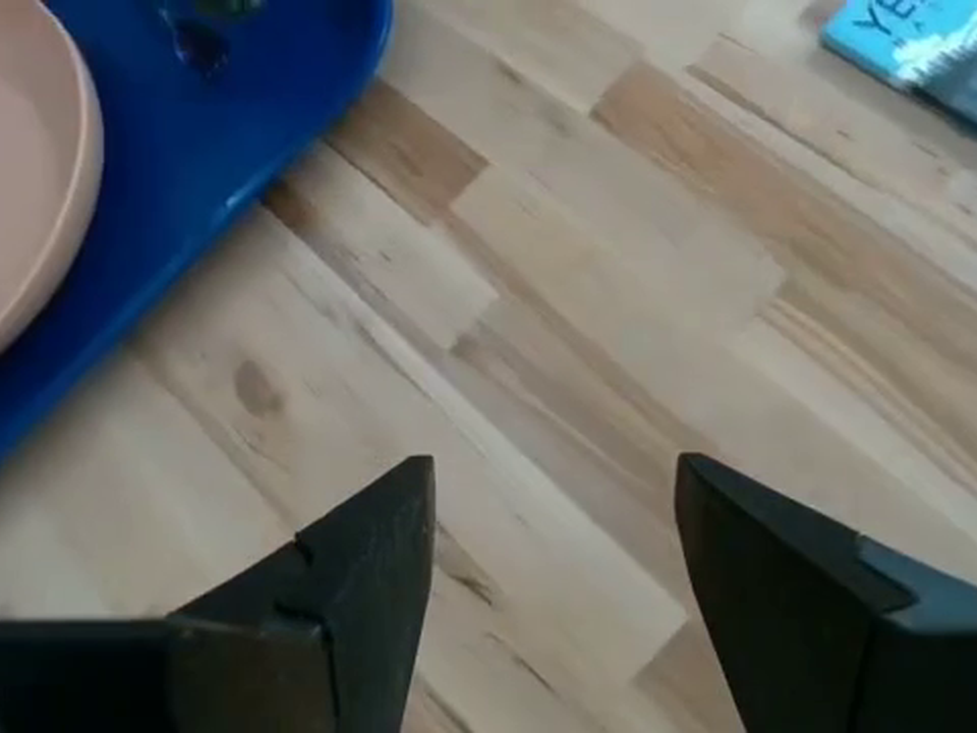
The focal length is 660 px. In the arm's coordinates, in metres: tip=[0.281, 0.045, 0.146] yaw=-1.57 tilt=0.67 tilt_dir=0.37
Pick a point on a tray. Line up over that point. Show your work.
Tray: at (206, 133)
Going straight down, the gripper lands at: (642, 518)
Gap right in the picture ~ -0.219 m
Gap up in the picture ~ 0.202 m
Picture right, in the arm's axes = (cos(yaw), sin(yaw)) = (cos(-1.57), sin(-1.57)) = (0.001, -1.000)
Picture up, in the arm's axes = (-sin(yaw), cos(yaw)) = (1.000, 0.001)
Move = gap right * picture right + gap up * picture up = -0.219 * (0.001, -1.000) + 0.202 * (1.000, 0.001) = (0.202, 0.219) m
Goal = tip + move = (0.281, 0.045) + (0.202, 0.219) = (0.483, 0.264) m
Length of the move = sqrt(0.202**2 + 0.219**2) = 0.298 m
Lined up before moving (within 0.02 m)? 0.298 >= 0.02, so no
